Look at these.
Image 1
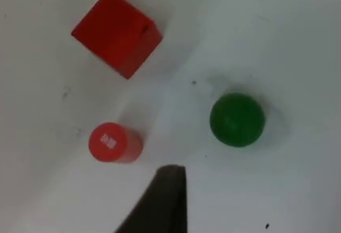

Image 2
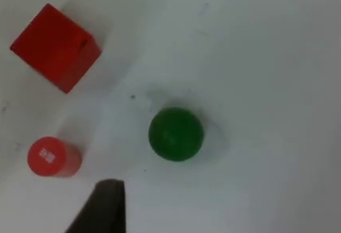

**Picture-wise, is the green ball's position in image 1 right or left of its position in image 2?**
right

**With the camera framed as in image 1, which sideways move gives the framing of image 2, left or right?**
right

